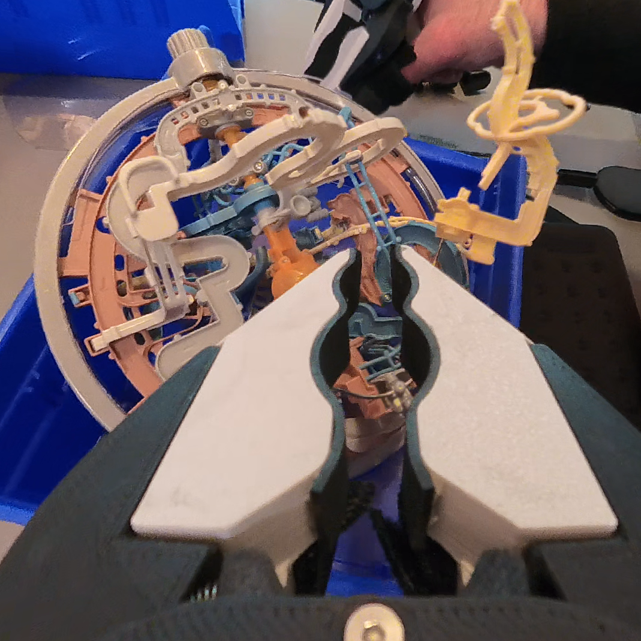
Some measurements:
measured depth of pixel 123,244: 17.7 centimeters.
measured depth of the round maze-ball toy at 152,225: 15.9 centimeters.
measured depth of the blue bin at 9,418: 21.5 centimeters.
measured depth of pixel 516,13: 13.9 centimeters.
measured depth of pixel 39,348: 22.4 centimeters.
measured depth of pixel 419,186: 21.6 centimeters.
